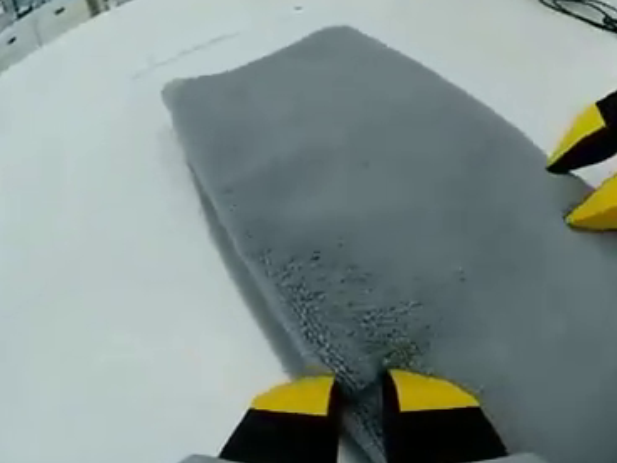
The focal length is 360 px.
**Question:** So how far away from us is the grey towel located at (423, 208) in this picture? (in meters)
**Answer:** 0.156 meters

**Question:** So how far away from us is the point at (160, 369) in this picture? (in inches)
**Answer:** 5.5 inches

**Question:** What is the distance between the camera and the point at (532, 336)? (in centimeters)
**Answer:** 11.2 centimeters

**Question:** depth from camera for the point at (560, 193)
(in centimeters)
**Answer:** 15.5 centimeters

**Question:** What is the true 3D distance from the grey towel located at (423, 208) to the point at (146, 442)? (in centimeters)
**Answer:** 16.2 centimeters

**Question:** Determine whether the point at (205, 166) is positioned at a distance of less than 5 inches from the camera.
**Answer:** no

